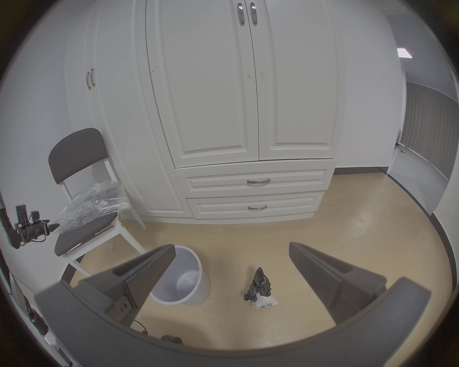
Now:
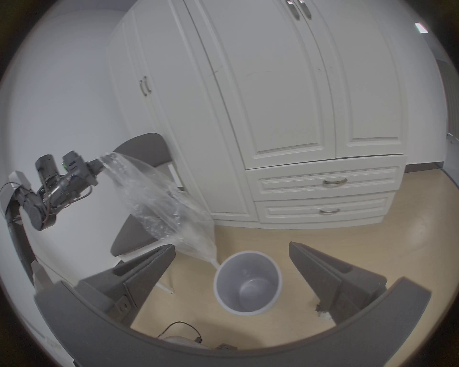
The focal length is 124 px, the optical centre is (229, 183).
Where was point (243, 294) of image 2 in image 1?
[180, 287]
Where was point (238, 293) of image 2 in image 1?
[175, 287]
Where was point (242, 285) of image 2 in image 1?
[178, 279]
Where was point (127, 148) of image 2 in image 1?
[67, 144]
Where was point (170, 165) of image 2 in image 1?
[106, 161]
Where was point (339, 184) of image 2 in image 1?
[263, 184]
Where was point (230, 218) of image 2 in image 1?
[167, 215]
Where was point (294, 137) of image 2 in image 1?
[218, 139]
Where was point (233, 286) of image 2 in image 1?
[169, 280]
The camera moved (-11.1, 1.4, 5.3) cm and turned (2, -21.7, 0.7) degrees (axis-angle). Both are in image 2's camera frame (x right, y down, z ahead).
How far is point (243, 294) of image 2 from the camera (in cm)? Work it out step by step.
In image 1: (180, 287)
Lens distortion: too large to triangulate
Estimated depth ≈ 46.5 cm
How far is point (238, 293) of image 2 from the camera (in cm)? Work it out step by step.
In image 1: (175, 287)
Lens distortion: too large to triangulate
Estimated depth ≈ 46.5 cm
